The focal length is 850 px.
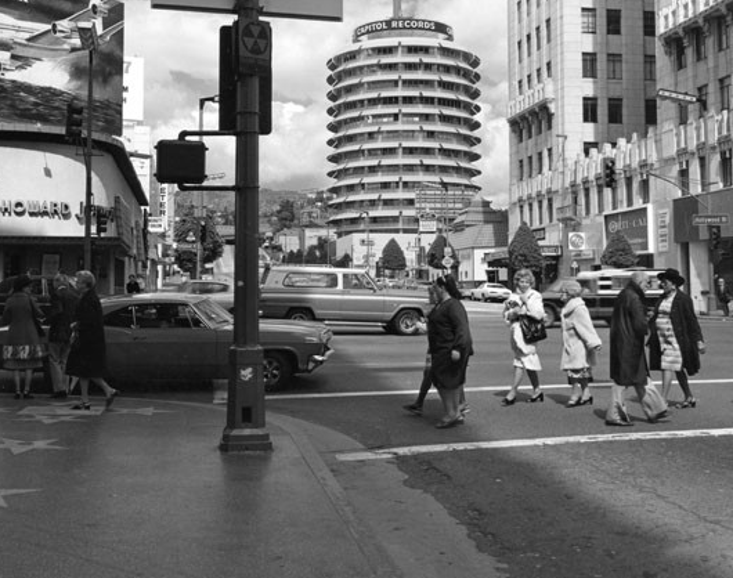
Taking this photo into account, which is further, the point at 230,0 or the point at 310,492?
the point at 230,0

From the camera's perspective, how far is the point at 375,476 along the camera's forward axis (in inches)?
304

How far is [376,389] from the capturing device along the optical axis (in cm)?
1344

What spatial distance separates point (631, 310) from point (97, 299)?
650 cm

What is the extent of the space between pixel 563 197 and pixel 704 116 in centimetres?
1775

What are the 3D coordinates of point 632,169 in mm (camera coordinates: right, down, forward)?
(16746, -7557, 54264)

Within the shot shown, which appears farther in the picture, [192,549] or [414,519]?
[414,519]

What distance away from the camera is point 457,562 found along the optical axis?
5.32 metres

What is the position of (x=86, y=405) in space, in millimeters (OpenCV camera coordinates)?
(-3525, 1472, 10584)

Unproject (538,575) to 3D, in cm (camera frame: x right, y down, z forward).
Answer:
(101, 169, 512)

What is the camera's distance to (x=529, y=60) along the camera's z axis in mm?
68686

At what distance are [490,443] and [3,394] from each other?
7188 millimetres

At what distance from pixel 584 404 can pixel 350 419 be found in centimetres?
325

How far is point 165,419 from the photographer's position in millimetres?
9886

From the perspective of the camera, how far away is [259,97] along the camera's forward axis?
796cm

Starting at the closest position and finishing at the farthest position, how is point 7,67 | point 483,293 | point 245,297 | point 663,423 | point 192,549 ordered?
point 192,549
point 245,297
point 663,423
point 7,67
point 483,293

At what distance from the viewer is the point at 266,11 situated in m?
8.08

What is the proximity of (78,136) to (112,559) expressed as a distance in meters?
20.9

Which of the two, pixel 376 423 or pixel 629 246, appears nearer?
pixel 376 423

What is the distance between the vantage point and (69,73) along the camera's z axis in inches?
1917

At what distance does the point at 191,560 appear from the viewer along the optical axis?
193 inches

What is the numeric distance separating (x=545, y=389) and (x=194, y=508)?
8354mm

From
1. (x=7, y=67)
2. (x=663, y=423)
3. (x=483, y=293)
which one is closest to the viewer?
(x=663, y=423)
